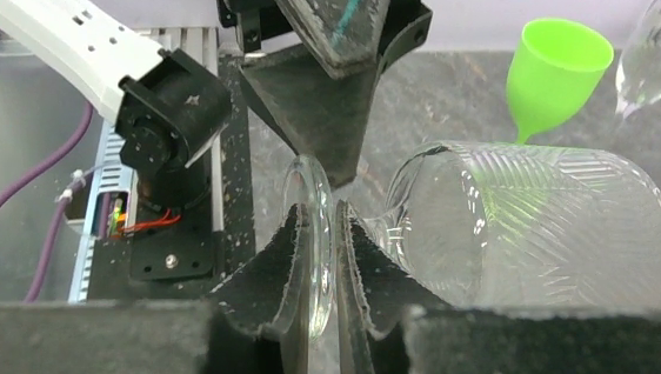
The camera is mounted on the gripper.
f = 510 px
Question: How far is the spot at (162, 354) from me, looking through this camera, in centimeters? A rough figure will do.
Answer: That's 3 centimeters.

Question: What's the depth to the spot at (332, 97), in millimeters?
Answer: It's about 203 millimeters away.

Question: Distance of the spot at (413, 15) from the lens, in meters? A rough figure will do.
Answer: 0.24 meters.

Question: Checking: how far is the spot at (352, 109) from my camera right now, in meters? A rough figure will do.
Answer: Somewhere near 0.20 meters.

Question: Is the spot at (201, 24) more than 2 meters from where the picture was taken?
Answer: Nope

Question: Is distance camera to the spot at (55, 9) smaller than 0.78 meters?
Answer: Yep

